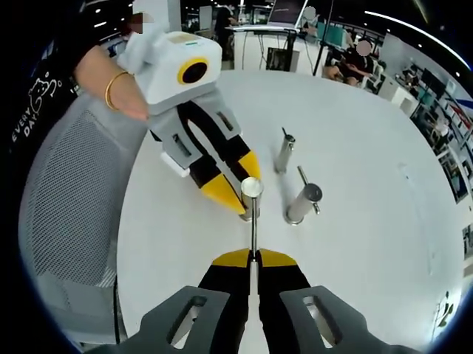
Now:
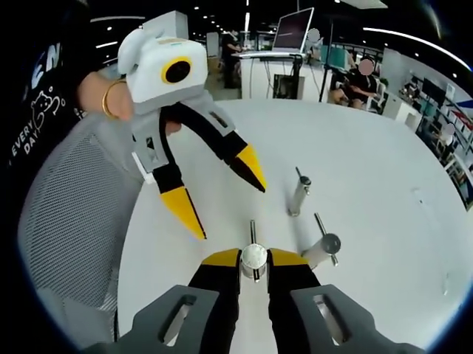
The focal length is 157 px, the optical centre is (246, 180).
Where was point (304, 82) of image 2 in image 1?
[298, 56]
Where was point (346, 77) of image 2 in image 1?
[342, 55]
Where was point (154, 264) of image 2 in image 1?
[151, 222]
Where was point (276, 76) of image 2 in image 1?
[269, 49]
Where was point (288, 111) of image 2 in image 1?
[279, 82]
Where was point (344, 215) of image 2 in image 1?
[329, 177]
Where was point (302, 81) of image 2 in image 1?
[296, 55]
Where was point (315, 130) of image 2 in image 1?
[305, 100]
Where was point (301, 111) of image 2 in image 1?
[292, 82]
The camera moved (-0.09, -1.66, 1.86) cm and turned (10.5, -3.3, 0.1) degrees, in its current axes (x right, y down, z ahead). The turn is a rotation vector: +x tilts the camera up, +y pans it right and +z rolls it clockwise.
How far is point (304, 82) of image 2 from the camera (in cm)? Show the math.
Match in image 1: (298, 56)
Lens distortion: too large to triangulate
Depth by eye ≈ 163.2 cm
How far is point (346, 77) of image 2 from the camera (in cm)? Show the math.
Match in image 1: (342, 55)
Lens distortion: too large to triangulate
Depth by eye ≈ 155.0 cm
